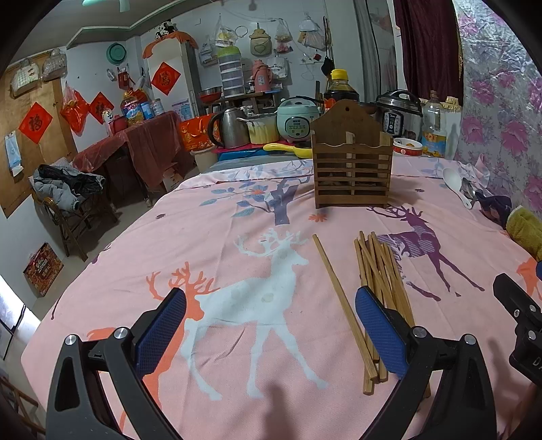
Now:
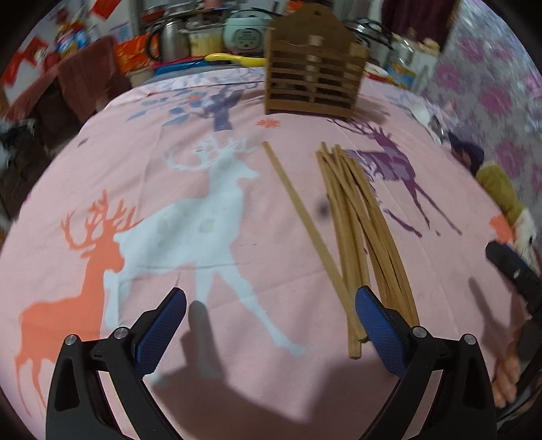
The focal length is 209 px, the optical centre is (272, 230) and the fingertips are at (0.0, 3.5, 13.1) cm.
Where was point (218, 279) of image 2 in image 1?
[272, 333]
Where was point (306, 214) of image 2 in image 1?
[342, 291]
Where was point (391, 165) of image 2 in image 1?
[419, 242]
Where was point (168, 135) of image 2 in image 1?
[238, 225]
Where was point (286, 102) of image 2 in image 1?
[332, 196]
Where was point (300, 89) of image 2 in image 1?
[342, 185]
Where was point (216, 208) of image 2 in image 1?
[275, 286]
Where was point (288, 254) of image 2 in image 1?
[324, 319]
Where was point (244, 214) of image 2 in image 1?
[295, 291]
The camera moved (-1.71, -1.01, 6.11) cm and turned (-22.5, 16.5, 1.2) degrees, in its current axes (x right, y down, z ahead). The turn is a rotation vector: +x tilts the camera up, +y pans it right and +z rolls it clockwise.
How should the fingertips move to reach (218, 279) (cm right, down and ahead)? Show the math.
In image 1: (272, 333)
Lens distortion: too large to triangulate
Depth ≈ 12.9 cm
Right of the camera ≈ -3.5 cm
Down from the camera ≈ 3.2 cm
From the fingertips = (right, down, depth) − fingertips = (-3.5, 3.2, 12.9) − (0.0, 3.5, 13.1) = (-3.5, -0.3, -0.2) cm
Is that point where the fingertips would close? maybe
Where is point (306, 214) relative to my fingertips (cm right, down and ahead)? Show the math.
In image 1: (342, 291)
Lens distortion: too large to triangulate
Depth ≈ 16.7 cm
Right of the camera = (x − centre x) × depth ÷ focal length = (306 − 272) × 16.7 ÷ 209 = 2.7 cm
Down from the camera = (y − centre y) × depth ÷ focal length = (214 − 230) × 16.7 ÷ 209 = -1.3 cm
From the fingertips = (right, down, depth) − fingertips = (2.7, -1.3, 16.7) − (0.0, 3.5, 13.1) = (2.7, -4.8, 3.6) cm
Is that point where the fingertips would close? no
